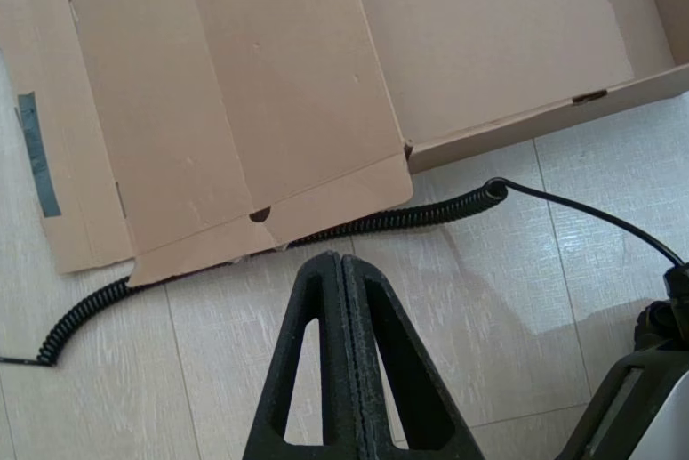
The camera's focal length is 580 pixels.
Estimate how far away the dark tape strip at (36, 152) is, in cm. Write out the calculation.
True size ≈ 14.6 cm
Opposite edges: (24, 95), (51, 216)
Size in pixels = √((51 - 24)² + (216 - 95)²) = 124 px
Distance = focal length × true size / size in pixels = 580 × 14.6 / 124 = 68.3 cm
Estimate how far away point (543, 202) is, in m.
0.61
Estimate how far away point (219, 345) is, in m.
0.65
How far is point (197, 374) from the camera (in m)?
0.65
